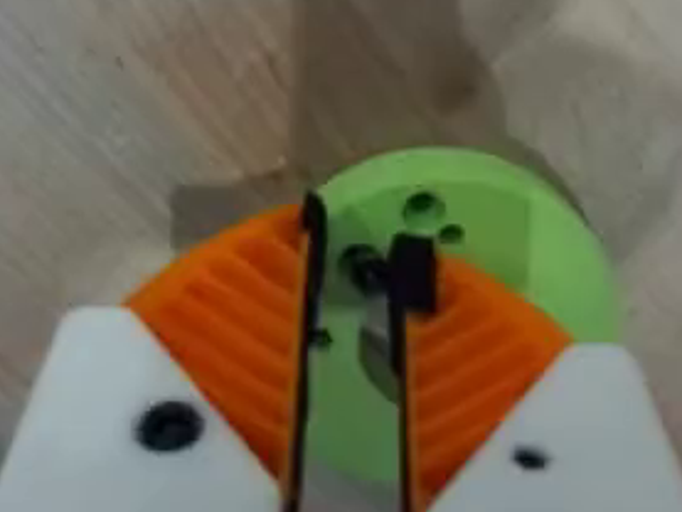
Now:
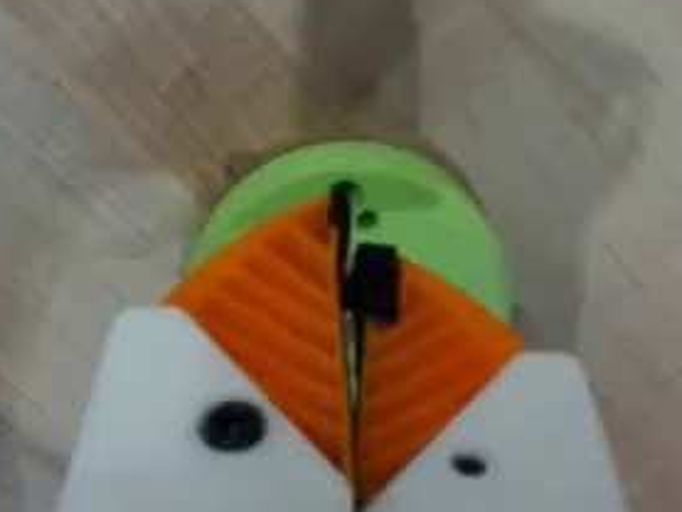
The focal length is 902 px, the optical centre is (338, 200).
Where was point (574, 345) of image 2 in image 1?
[670, 387]
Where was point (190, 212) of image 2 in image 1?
hidden
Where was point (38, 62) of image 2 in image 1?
[98, 38]
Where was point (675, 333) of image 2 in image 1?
out of view
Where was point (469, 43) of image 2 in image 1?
[585, 41]
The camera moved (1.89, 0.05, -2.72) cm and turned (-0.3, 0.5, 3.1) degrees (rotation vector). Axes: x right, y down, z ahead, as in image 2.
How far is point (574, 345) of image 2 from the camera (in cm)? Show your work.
Match in image 1: (670, 387)
Lens distortion: small
Without the rotation = (670, 387) rotated by (0.3, -0.5, -3.1) degrees = (670, 364)
Disparity in x = 670 - 574 = 96 px
Pixels from centre = 670 - 338 = 332 px
Depth = (focal length * move right - pixels from centre * move ahead) / disparity = (902 * 1.89 - 332 * (-2.72)) / 96 = (1704.78 - (-903.04)) / 96 = 2607.82 / 96 = 27.2 cm
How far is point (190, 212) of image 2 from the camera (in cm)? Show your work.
Match in image 1: hidden, so can't triangulate
Depth ~ 24.9 cm
